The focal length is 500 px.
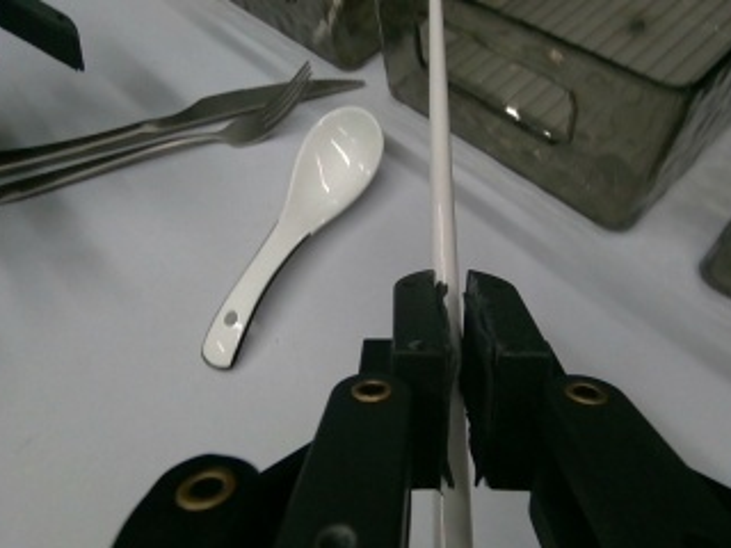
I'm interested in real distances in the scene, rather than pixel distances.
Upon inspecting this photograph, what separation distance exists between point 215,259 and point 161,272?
27 millimetres

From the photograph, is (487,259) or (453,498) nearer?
(453,498)

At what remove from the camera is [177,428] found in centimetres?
19.9

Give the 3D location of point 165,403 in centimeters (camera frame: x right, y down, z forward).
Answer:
(-8.0, 5.2, 20.6)

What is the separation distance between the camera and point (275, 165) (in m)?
0.264

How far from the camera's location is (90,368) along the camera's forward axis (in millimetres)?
221

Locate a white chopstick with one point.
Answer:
(437, 149)

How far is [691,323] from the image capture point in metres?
0.181

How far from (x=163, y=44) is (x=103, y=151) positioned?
9.9 cm

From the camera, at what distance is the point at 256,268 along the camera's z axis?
0.705 ft

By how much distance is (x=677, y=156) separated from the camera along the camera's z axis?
17.9 centimetres

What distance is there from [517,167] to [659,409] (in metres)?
0.119

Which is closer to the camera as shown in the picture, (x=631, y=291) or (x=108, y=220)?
(x=631, y=291)

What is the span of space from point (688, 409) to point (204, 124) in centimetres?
27.2

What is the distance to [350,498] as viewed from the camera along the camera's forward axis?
0.050 meters

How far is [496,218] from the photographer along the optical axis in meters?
0.221

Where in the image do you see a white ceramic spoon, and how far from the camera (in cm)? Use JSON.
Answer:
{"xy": [316, 186], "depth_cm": 24.0}

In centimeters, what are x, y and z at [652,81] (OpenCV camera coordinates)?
(8.8, -5.9, 14.6)
